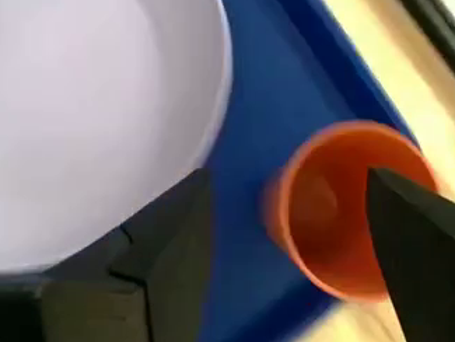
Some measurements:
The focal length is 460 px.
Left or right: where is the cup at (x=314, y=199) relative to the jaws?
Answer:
right
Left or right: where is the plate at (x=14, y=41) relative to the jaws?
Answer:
left
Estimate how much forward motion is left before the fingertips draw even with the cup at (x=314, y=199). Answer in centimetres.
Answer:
17.6
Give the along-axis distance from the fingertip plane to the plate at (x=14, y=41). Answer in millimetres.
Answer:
195
